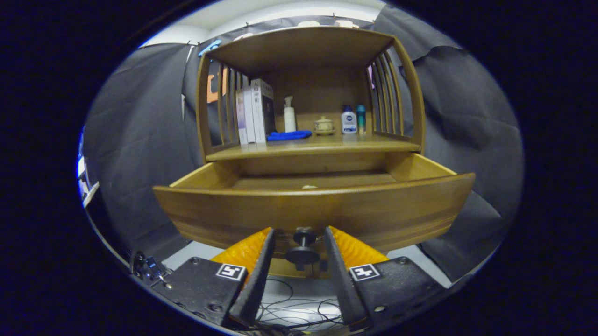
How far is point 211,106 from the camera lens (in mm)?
863

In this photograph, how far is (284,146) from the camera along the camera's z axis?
1.187 ft

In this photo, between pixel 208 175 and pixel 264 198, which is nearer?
pixel 264 198

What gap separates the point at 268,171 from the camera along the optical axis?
45.8cm

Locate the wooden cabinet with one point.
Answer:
(310, 56)

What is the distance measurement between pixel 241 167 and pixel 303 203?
38.5 centimetres

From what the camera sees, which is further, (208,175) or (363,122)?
(363,122)

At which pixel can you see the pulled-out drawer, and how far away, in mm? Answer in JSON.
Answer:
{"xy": [313, 205], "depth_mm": 133}

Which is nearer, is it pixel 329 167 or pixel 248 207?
pixel 248 207

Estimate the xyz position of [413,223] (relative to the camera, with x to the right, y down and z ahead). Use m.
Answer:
(0.136, 0.075, 0.136)

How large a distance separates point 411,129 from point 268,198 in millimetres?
1052

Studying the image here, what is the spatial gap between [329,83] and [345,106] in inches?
5.60

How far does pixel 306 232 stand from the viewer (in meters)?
0.137

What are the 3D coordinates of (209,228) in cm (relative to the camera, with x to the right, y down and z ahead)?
(-13.0, 9.3, 16.4)

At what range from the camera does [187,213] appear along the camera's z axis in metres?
0.160

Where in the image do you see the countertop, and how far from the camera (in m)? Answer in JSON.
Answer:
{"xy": [313, 145], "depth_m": 0.327}

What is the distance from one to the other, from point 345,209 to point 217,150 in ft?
1.288

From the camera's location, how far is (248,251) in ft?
0.299

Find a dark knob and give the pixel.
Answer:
(303, 247)

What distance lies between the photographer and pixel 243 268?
6.3cm

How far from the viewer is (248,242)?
0.106 metres
